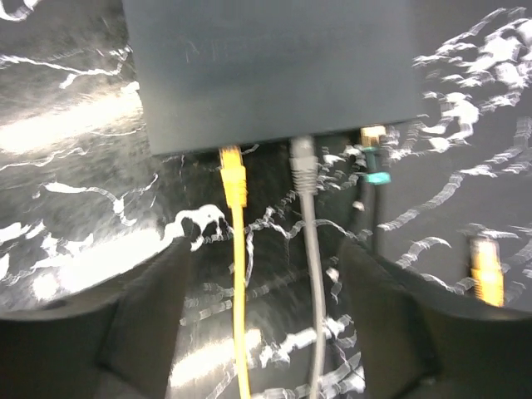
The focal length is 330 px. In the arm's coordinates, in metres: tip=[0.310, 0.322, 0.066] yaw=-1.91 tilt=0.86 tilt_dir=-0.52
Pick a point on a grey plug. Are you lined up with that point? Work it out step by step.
Grey plug: pixel (303, 162)
Spot straight below the gripper: (248, 232)
Gap right in the picture ≈ 0.031 m
Gap up in the picture ≈ 0.042 m
Picture right, in the arm's axes = (cos(yaw), sin(yaw)) = (cos(-1.91), sin(-1.91)) = (-0.333, -0.943)
Picture up, in the arm's axes = (-sin(yaw), cos(yaw)) = (0.943, -0.333)
Move = gap right · picture right + gap up · picture up = 0.031 · (-0.333, -0.943) + 0.042 · (0.943, -0.333) = (0.029, -0.043) m
Target = tip + move = (0.310, 0.322) + (0.029, -0.043) = (0.339, 0.279) m
Length of the move = √(0.029² + (-0.043)²) = 0.052 m
Lined up (within 0.02 m)? 0.052 ≥ 0.02, so no
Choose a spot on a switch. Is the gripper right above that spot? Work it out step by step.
Switch: pixel (274, 66)
Spot straight below the gripper: (248, 232)
Gap right in the picture ≈ 0.011 m
Gap up in the picture ≈ 0.091 m
Picture right, in the arm's axes = (cos(yaw), sin(yaw)) = (cos(-1.91), sin(-1.91)) = (-0.333, -0.943)
Picture up, in the arm's axes = (-sin(yaw), cos(yaw)) = (0.943, -0.333)
Move = gap right · picture right + gap up · picture up = 0.011 · (-0.333, -0.943) + 0.091 · (0.943, -0.333) = (0.082, -0.041) m
Target = tip + move = (0.310, 0.322) + (0.082, -0.041) = (0.392, 0.281) m
Length of the move = √(0.082² + (-0.041)²) = 0.092 m
Lined up (within 0.02 m)? 0.092 ≥ 0.02, so no
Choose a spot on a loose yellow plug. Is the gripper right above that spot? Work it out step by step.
Loose yellow plug: pixel (486, 270)
Spot straight below the gripper: (248, 232)
Gap right in the picture ≈ 0.171 m
Gap up in the picture ≈ -0.033 m
Picture right, in the arm's axes = (cos(yaw), sin(yaw)) = (cos(-1.91), sin(-1.91)) = (-0.333, -0.943)
Picture up, in the arm's axes = (-sin(yaw), cos(yaw)) = (0.943, -0.333)
Move = gap right · picture right + gap up · picture up = 0.171 · (-0.333, -0.943) + (-0.033) · (0.943, -0.333) = (-0.088, -0.150) m
Target = tip + move = (0.310, 0.322) + (-0.088, -0.150) = (0.222, 0.172) m
Length of the move = √((-0.088)² + (-0.150)²) = 0.174 m
Lined up (within 0.02 m)? 0.174 ≥ 0.02, so no
